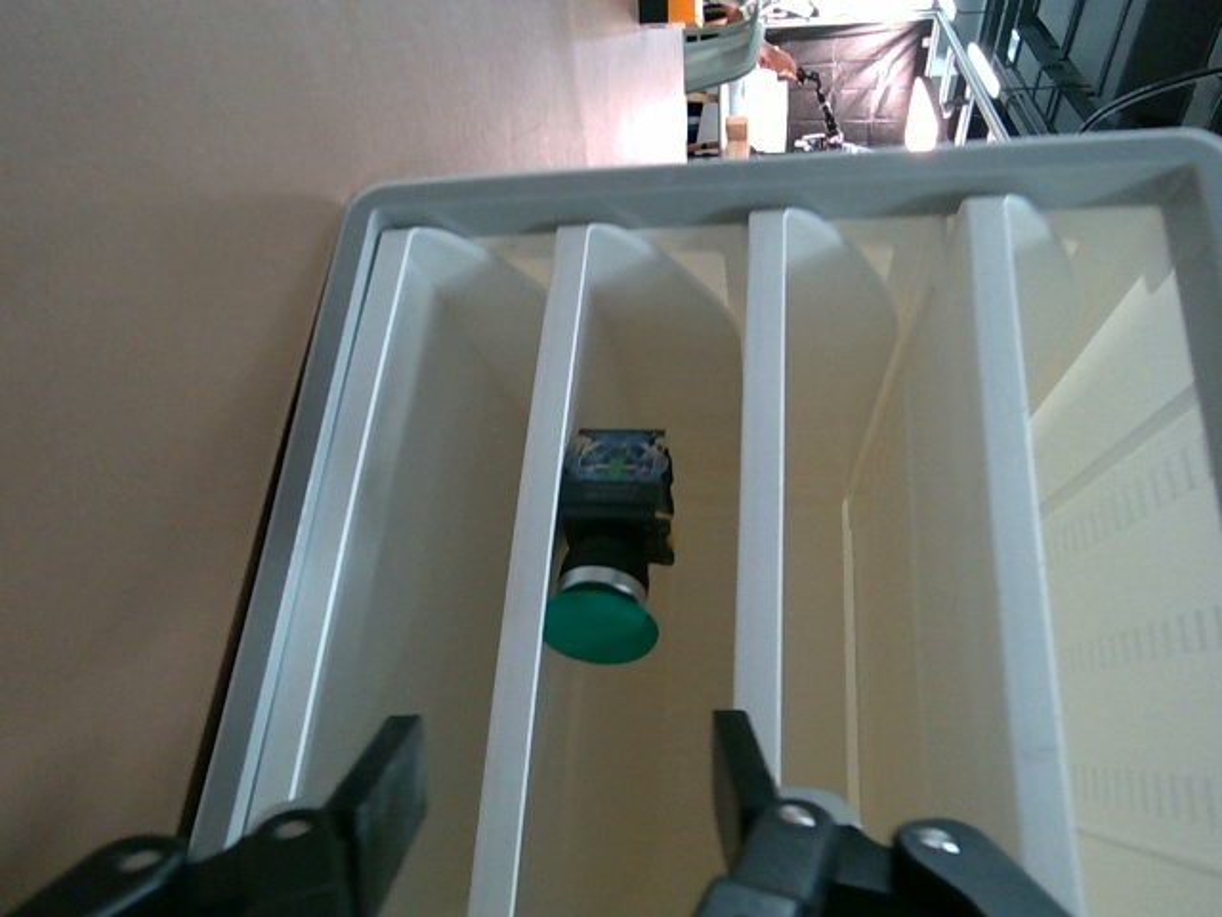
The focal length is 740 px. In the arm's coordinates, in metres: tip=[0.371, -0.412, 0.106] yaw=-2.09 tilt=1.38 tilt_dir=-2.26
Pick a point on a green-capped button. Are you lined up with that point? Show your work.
Green-capped button: pixel (606, 572)
Going straight down, the gripper lands at: (143, 699)
Offset right in the picture ≈ 0.063 m
Offset up in the picture ≈ 0.015 m
Picture right, in the arm's axes = (cos(yaw), sin(yaw)) = (cos(-2.09), sin(-2.09)) = (-0.496, -0.868)
Picture up, in the arm's axes = (-sin(yaw), cos(yaw)) = (0.868, -0.496)
Move = offset right * picture right + offset up * picture up = 0.063 * (-0.496, -0.868) + 0.015 * (0.868, -0.496) = (-0.018, -0.062) m
Target = tip + move = (0.371, -0.412) + (-0.018, -0.062) = (0.353, -0.474) m
Distance to move = sqrt((-0.018)^2 + (-0.062)^2) = 0.065 m
Lined up (within 0.02 m)? 0.065 >= 0.02, so no
